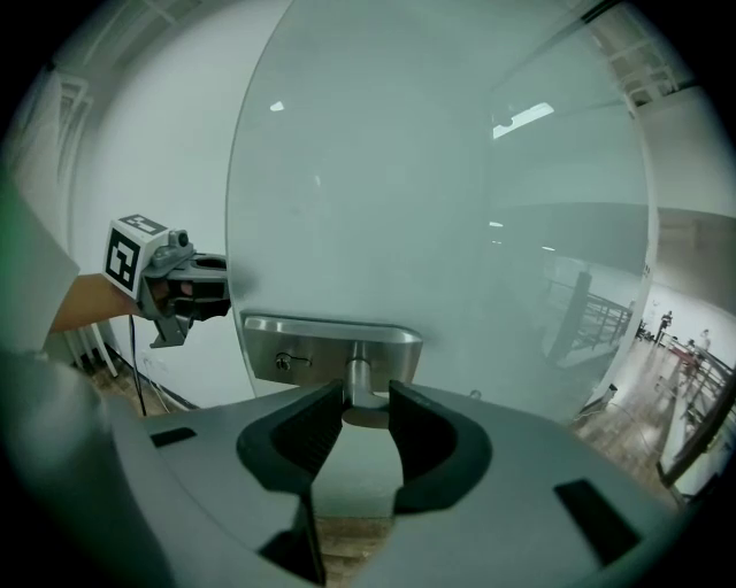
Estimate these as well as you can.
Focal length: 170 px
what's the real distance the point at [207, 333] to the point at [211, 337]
1.5 cm.
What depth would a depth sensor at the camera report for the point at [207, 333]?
39.3 cm.
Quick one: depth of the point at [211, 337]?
39.7 cm.
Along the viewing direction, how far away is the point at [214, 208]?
35.2 cm.
